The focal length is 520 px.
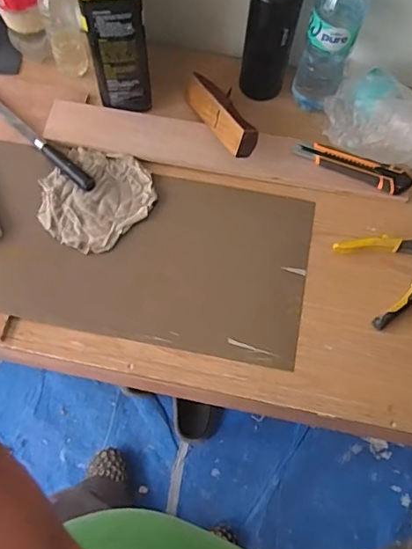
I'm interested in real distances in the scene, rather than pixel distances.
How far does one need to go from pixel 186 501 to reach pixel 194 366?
2.195ft

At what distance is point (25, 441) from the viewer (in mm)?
1320

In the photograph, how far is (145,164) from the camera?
0.87 metres

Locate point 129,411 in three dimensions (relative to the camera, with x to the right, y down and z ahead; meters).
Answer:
(-0.196, 0.352, 1.342)

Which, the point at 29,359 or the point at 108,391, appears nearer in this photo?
the point at 29,359

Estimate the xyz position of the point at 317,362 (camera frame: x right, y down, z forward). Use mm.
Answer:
(163, 128, 765)

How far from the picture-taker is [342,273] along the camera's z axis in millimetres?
816

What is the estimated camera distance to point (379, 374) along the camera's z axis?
2.469ft

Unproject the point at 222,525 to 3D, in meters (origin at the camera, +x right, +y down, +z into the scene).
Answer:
(0.039, 0.604, 1.260)

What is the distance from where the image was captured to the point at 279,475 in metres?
1.31

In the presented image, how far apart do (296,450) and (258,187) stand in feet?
2.50

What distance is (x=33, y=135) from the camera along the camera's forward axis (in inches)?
34.01

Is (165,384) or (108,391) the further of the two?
(108,391)

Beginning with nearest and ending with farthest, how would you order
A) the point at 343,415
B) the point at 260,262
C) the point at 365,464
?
the point at 343,415
the point at 260,262
the point at 365,464

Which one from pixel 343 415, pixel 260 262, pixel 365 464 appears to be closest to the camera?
pixel 343 415

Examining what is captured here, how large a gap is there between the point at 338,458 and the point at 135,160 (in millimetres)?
922

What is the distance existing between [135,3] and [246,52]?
0.758 feet

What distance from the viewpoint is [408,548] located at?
0.26 m

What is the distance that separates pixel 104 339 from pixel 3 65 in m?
0.56

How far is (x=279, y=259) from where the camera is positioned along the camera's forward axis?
830 mm

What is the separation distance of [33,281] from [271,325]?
371 millimetres

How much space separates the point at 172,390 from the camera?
2.541 feet
